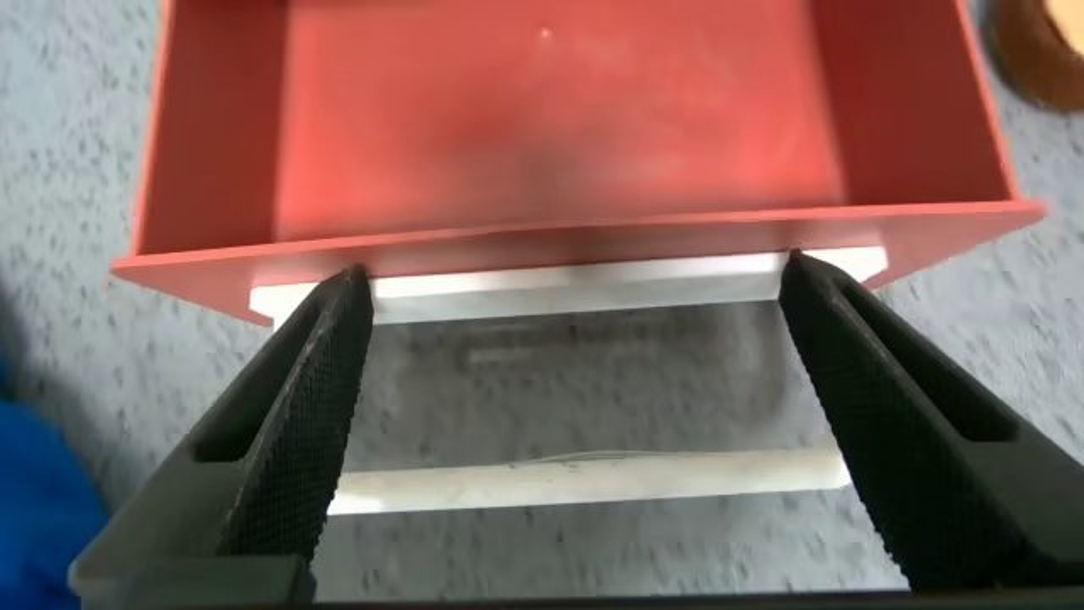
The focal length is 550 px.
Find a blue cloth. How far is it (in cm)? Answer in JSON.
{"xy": [55, 517], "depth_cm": 14.3}
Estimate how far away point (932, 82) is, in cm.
13.2
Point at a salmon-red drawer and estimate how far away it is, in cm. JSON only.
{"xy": [409, 136], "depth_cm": 17.4}
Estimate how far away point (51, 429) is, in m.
0.168
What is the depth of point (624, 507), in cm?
16.5
